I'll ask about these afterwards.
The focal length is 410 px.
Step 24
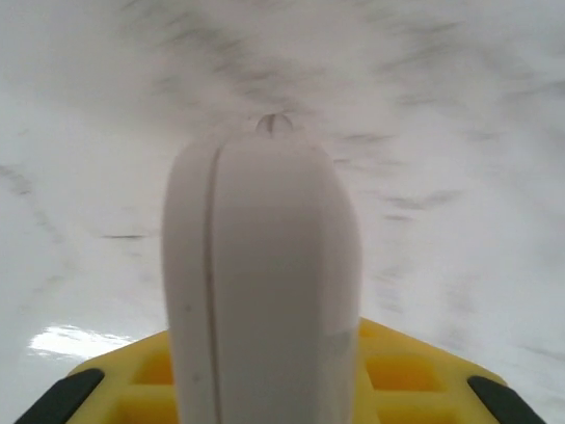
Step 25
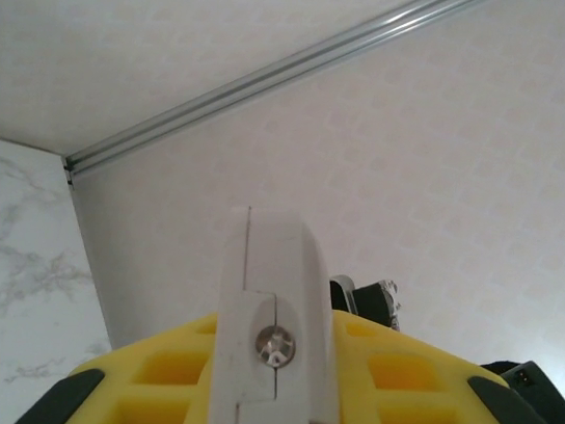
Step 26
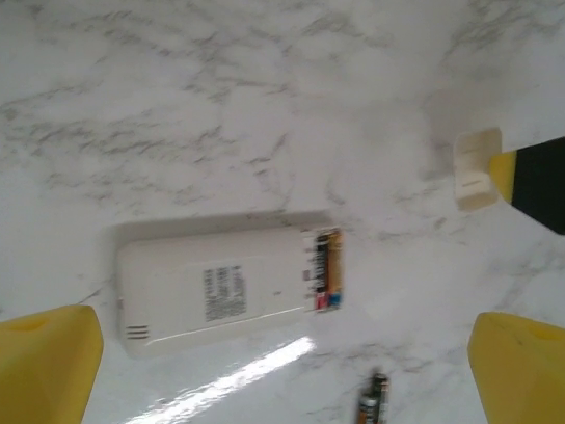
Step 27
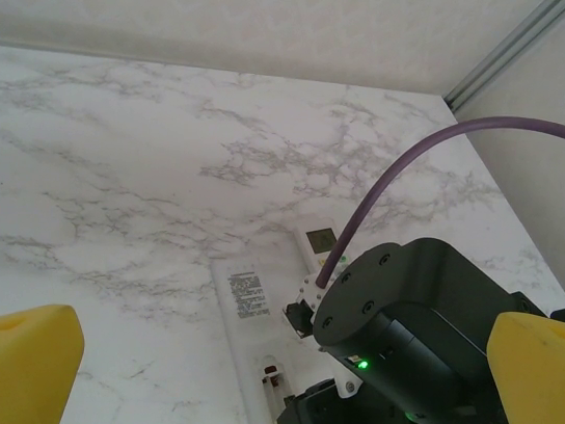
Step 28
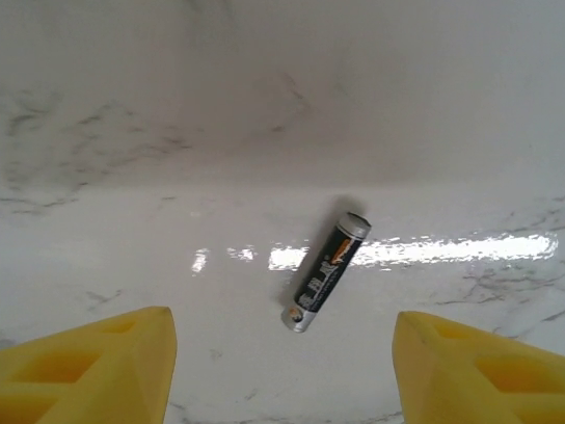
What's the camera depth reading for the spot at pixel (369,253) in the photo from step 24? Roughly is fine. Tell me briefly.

Maybe 7 in.

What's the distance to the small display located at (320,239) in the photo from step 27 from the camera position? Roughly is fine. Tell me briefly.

Roughly 18 in.

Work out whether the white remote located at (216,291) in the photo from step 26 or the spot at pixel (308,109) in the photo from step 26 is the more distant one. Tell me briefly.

The spot at pixel (308,109) in the photo from step 26 lies farther out.

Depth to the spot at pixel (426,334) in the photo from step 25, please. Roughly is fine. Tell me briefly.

Depth: 25 in.

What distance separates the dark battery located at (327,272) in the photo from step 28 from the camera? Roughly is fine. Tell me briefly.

Somewhere near 5 in.

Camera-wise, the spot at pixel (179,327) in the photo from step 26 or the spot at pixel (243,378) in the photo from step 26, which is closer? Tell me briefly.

The spot at pixel (179,327) in the photo from step 26 is nearer.

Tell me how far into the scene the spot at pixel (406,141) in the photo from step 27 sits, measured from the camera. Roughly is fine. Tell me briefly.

Looks like 26 in.

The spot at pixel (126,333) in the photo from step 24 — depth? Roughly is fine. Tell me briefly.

Depth: 6 in.

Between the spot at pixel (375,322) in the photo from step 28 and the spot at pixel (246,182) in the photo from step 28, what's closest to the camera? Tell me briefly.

The spot at pixel (246,182) in the photo from step 28 is nearer.

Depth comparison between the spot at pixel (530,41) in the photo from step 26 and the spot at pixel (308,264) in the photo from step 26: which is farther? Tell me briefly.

The spot at pixel (530,41) in the photo from step 26 lies farther out.

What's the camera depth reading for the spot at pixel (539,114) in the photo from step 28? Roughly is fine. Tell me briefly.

Somewhere near 4 in.

